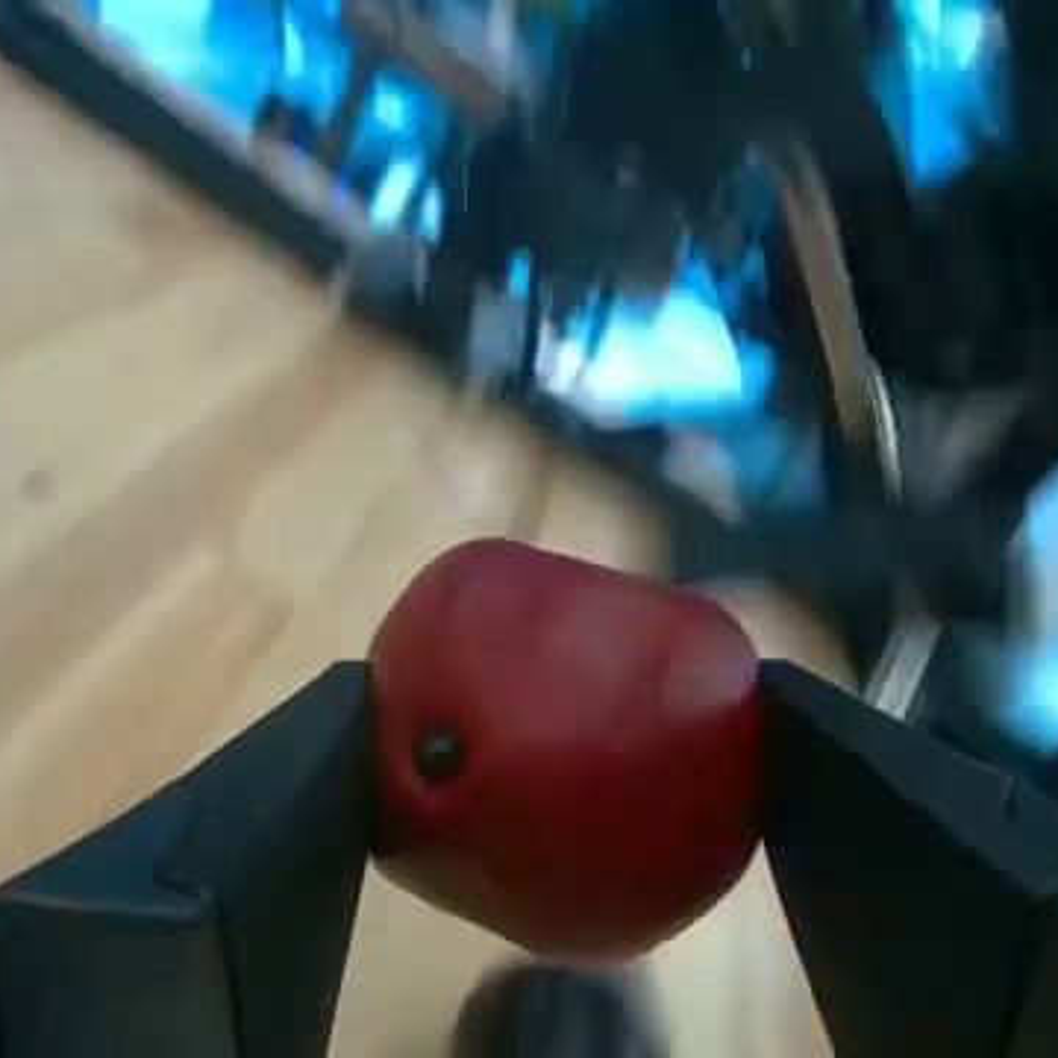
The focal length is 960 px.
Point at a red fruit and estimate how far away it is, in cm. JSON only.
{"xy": [562, 674], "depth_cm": 9.6}
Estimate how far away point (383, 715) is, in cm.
10.0
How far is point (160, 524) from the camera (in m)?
0.367
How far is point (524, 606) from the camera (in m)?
0.102
